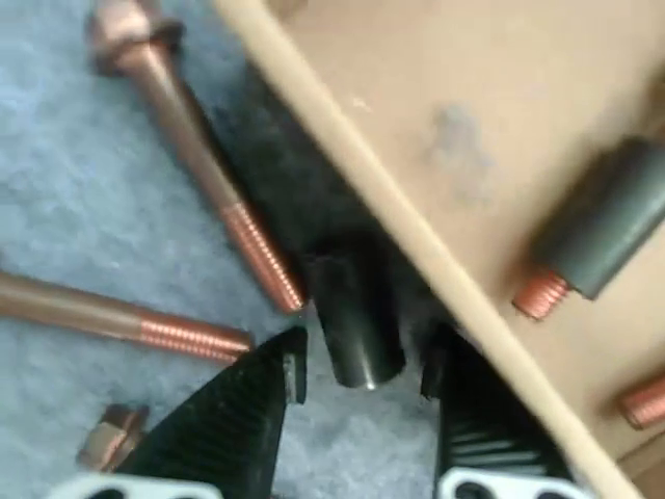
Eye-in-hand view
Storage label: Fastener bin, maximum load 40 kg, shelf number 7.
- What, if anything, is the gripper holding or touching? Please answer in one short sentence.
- The gripper does not appear to be holding anything, as its fingers are open on either side of a dark part.
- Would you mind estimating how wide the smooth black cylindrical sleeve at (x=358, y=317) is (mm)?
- 18 millimetres
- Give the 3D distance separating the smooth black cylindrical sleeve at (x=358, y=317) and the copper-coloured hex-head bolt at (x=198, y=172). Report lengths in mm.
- 47 millimetres
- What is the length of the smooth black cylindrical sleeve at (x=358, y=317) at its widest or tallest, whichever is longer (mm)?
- 35 millimetres
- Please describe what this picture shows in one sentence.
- The picture shows a gripper's black fingers above a blue-grey surface with copper-coloured bolts and a dark cylindrical part, beside a tan container holding further parts.
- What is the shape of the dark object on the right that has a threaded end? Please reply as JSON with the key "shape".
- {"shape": "cylindrical"}
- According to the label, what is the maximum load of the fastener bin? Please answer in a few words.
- 40 kg
